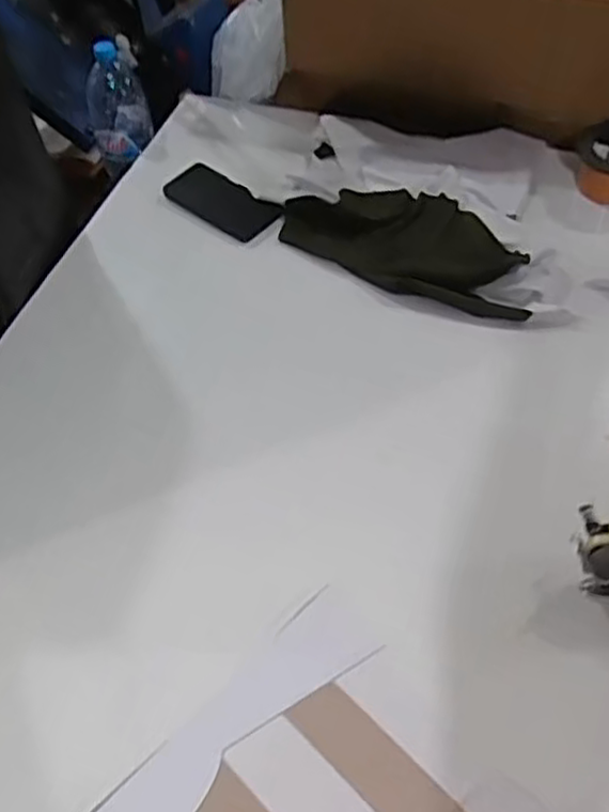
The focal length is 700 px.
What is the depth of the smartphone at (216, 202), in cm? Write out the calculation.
Opposite edges: (174, 178), (269, 227)
Physical span parallel to the image plane: about 14.7 cm
Apparent span = sqrt((269 - 174)^2 + (227 - 178)^2) = 107 px
Distance = focal length * physical span / apparent span = 700 * 14.7 / 107 = 96.2 cm
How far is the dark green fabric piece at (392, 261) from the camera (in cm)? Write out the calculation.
Opposite edges: (286, 201), (522, 266)
Physical span parallel to the image plane: about 31.3 cm
Apparent span = sqrt((522 - 286)^2 + (266 - 201)^2) = 245 px
Distance = focal length * physical span / apparent span = 700 * 31.3 / 245 = 89.4 cm
